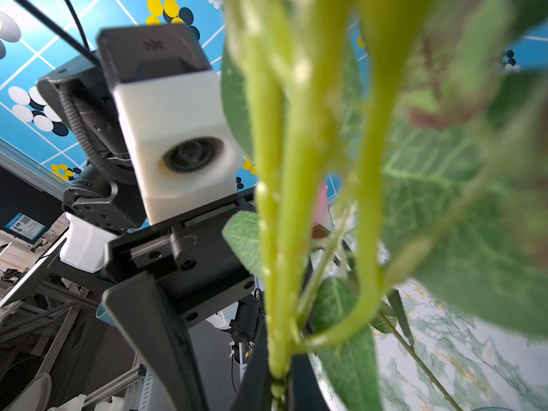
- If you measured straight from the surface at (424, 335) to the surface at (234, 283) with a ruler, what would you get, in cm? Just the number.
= 44.3
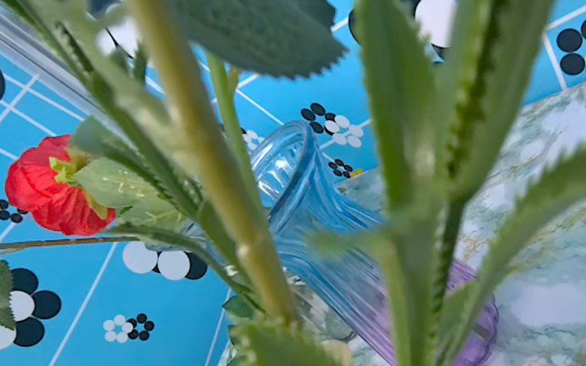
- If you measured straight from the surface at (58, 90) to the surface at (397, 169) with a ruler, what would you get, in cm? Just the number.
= 84.3
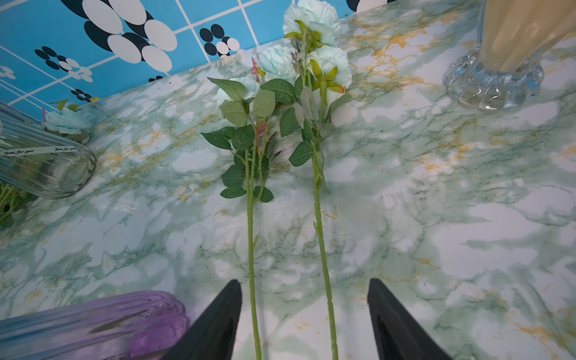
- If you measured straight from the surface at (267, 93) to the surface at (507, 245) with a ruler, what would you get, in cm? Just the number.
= 29.2
